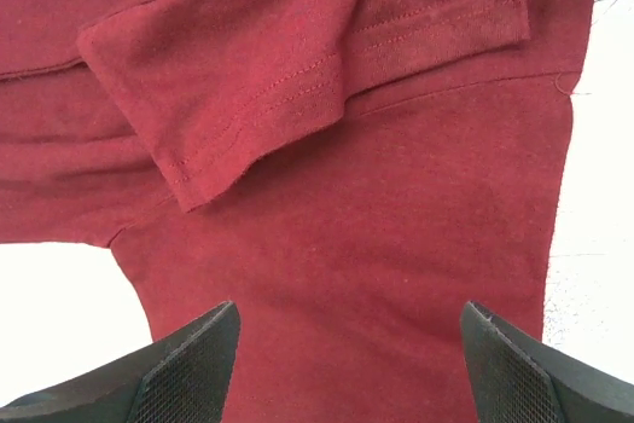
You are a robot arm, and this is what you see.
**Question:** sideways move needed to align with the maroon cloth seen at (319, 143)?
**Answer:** left: 1.4 cm

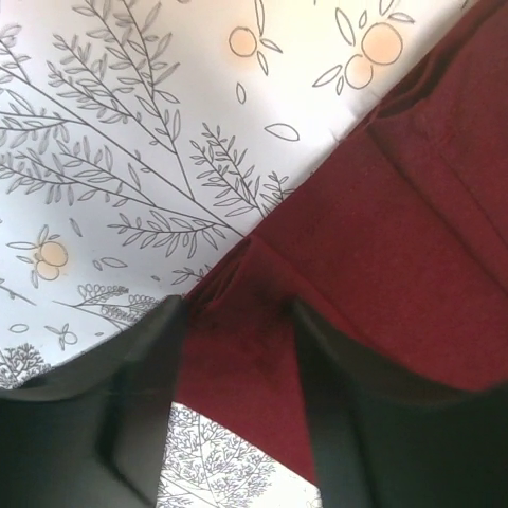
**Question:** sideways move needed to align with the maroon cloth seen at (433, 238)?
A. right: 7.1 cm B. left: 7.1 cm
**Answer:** A. right: 7.1 cm

